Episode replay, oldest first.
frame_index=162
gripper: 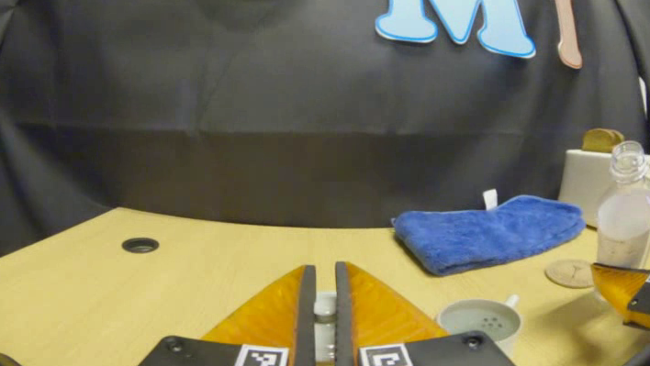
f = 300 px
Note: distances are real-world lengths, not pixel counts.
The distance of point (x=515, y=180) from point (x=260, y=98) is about fifty-four centimetres.
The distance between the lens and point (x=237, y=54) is forty-four centimetres.
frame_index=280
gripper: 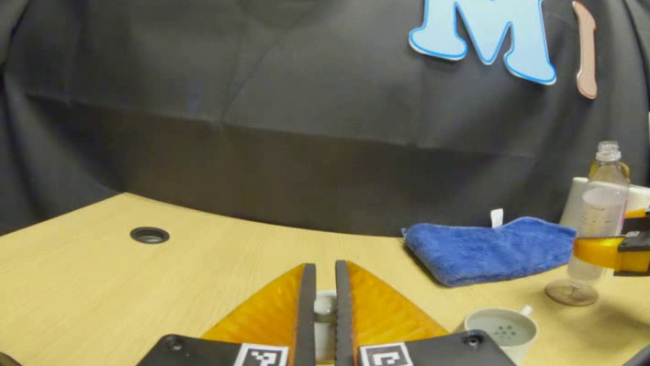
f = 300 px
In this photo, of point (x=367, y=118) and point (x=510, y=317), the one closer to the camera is point (x=510, y=317).
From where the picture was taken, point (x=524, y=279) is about thirty-six centimetres away.
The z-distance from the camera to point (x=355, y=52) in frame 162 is forty-five centimetres.
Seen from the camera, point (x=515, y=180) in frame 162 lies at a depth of fifty-three centimetres.
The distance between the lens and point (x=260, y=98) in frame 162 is forty-six centimetres.
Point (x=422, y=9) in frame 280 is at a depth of forty-four centimetres.
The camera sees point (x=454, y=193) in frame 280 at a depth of fifty-two centimetres.
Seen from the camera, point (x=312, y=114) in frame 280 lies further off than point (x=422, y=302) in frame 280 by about sixteen centimetres.
